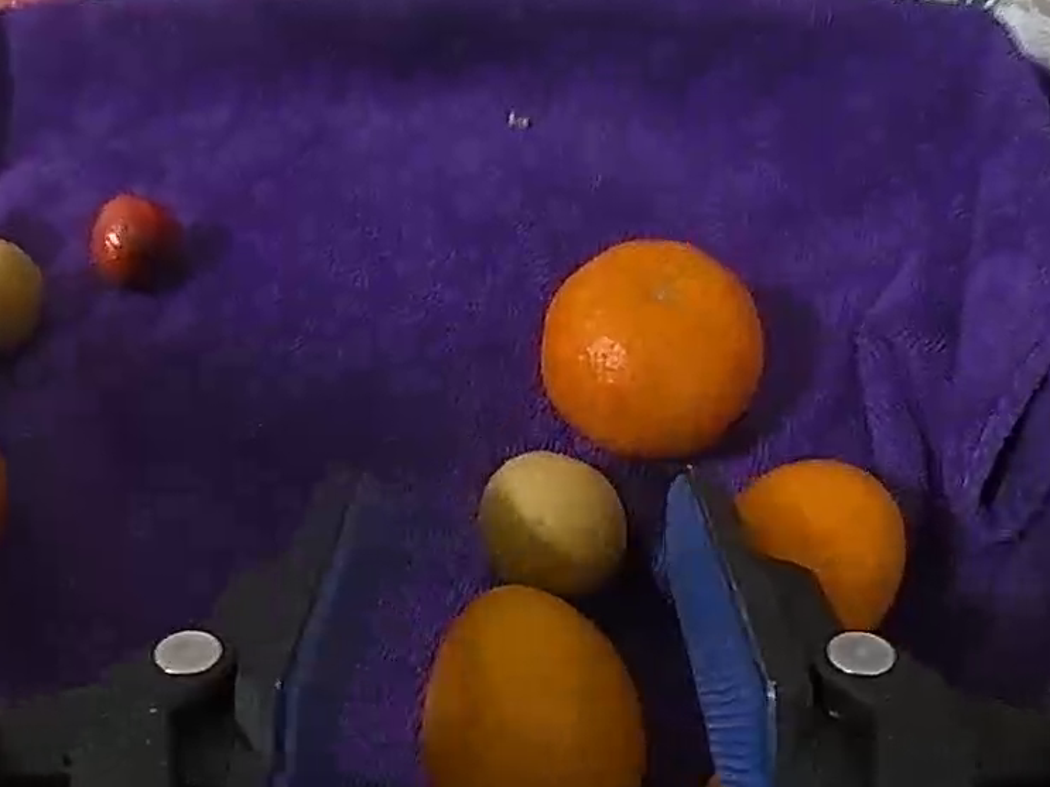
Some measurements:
- left or right: which way does the small fruit at pixel (549, 513) go to reach the purple towel at pixel (383, 163)?
- left
- Getting the purple towel at pixel (383, 163) to the small orange at pixel (650, 361) means moving it which way on screen, right or left?
- right
- Is the small orange at pixel (650, 361) narrow enough for the jaws at an opening of 5.2 cm? Answer yes or no.
- yes
